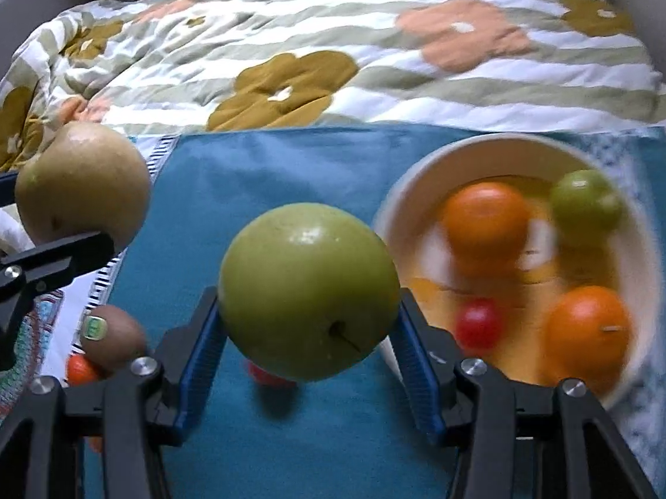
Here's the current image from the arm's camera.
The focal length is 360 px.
Input: Sliding the green apple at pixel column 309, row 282 toward the red tomato at pixel column 479, row 327? Push it right or left, as the camera sees it?
Output: right
Input: Suppose a sound pulse were emitted from the camera. Which would it hit later, the green apple or the red tomato at pixel column 479, row 327?
Output: the red tomato
Input: Wedging a spacer between the green apple and the red tomato at pixel column 479, row 327, should it be placed just left or right of the green apple in the image?
Output: right
Input: If a portrait-mode effect kept the foreground crisp and blurred the background, which of the red tomato at pixel column 479, row 327 or the green apple would end up sharper?
Output: the green apple
